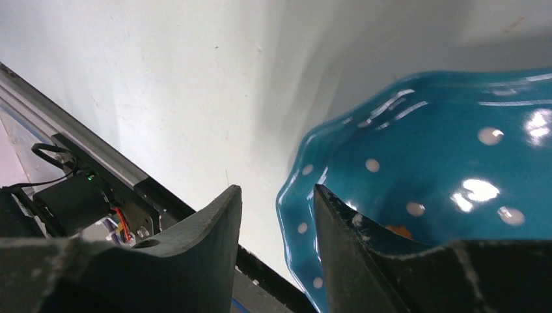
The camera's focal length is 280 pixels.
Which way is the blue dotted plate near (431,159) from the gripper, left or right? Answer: Right.
